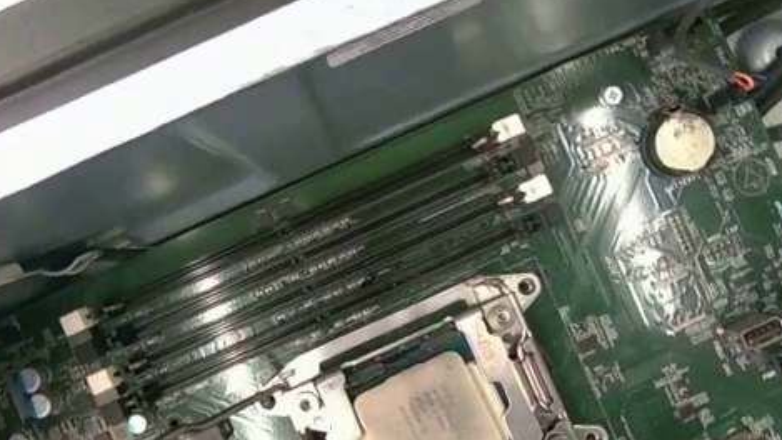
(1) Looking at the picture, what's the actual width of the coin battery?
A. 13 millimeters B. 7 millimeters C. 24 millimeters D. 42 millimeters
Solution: C
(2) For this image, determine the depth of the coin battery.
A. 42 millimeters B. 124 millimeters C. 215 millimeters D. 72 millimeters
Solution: C
